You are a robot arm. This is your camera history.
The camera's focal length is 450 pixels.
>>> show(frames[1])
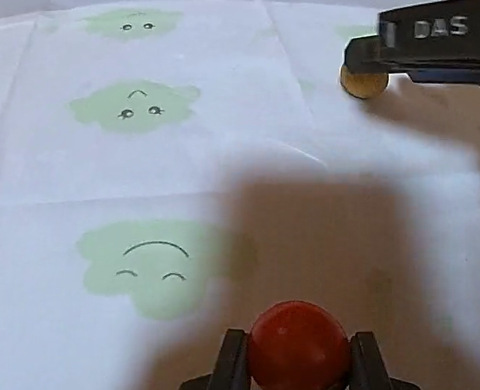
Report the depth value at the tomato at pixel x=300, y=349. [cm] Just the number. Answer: 10.7
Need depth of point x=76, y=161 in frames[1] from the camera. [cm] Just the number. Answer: 19.9
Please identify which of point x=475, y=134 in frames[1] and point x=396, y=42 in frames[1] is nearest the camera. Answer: point x=396, y=42 in frames[1]
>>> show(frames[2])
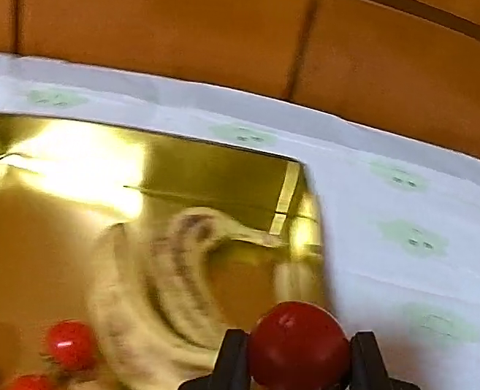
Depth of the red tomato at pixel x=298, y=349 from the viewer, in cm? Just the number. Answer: 10.1
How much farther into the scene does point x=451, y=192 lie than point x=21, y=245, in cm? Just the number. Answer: 16.6
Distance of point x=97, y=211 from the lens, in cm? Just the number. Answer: 32.2
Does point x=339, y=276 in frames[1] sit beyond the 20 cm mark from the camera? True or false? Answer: false
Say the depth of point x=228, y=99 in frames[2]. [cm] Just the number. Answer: 50.3
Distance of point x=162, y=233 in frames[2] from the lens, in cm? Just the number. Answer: 26.9
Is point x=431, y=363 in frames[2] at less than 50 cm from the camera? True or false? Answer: true
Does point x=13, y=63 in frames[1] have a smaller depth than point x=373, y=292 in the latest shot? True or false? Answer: true
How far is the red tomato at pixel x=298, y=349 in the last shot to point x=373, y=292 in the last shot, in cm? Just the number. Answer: 23.0
